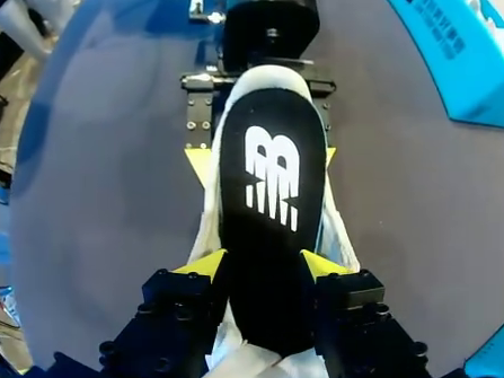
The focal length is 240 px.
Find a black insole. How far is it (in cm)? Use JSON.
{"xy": [273, 158], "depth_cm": 12.5}
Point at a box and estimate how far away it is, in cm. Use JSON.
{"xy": [456, 59], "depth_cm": 24.3}
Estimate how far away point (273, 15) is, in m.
0.130
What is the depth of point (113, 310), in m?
0.165
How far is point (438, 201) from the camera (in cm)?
23.9
